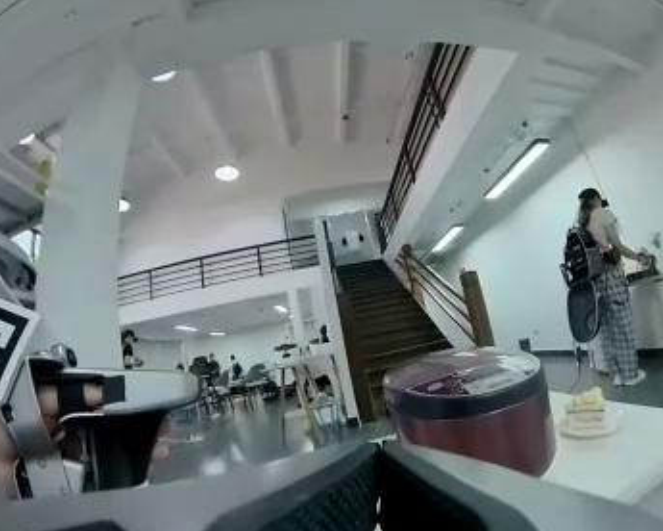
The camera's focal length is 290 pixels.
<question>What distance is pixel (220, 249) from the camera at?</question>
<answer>about 7.54 m</answer>
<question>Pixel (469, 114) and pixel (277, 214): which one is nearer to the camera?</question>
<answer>pixel (469, 114)</answer>
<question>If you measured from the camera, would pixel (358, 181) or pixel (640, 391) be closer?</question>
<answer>pixel (640, 391)</answer>
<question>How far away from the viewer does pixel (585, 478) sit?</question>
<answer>about 0.27 m</answer>
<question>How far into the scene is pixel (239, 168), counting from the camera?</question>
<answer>about 7.90 m</answer>
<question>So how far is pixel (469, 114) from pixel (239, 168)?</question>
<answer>about 6.91 m</answer>
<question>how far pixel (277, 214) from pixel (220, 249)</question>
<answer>about 1.73 m</answer>
